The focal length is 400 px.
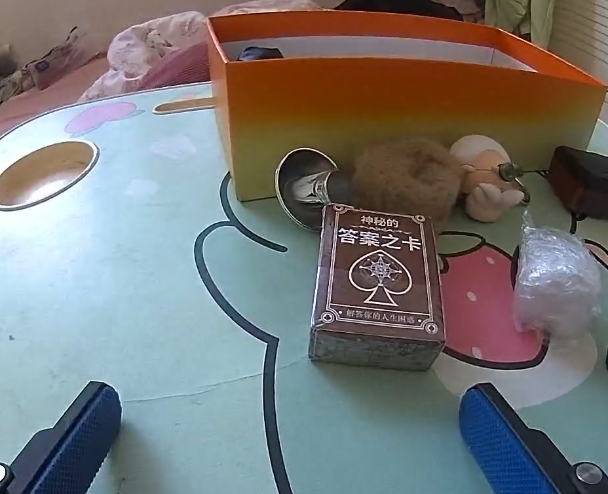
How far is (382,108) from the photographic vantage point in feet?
0.570

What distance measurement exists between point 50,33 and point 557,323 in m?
1.481

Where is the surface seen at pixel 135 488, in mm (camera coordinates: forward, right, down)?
(94, -49, 69)

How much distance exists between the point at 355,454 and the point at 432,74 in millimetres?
160

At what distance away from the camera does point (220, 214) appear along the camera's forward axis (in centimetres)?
19.5

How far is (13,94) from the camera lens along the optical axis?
0.986 metres

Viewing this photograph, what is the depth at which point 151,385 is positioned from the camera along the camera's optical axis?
12.2 cm

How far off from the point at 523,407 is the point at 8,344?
19.6 cm

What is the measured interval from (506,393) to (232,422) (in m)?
0.095

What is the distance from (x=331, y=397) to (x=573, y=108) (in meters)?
0.218

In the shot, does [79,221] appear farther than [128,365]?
Yes

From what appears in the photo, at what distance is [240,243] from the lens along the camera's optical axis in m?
0.179

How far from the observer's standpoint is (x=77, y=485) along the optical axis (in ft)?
0.235

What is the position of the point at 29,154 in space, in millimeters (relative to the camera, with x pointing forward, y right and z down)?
(244, -202, -75)

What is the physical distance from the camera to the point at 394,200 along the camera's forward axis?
0.166 m

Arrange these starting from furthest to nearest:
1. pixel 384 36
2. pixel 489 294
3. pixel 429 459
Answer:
pixel 384 36 > pixel 489 294 > pixel 429 459

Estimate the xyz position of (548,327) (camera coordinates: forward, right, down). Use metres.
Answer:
(0.133, 0.095, 0.029)

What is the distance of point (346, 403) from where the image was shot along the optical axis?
0.406ft

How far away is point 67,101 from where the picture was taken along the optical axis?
0.856 metres

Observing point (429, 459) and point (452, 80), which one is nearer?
point (429, 459)

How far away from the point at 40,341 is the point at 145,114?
8.56 inches

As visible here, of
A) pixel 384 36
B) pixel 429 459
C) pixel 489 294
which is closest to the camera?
pixel 429 459

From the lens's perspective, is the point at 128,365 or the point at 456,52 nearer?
the point at 128,365
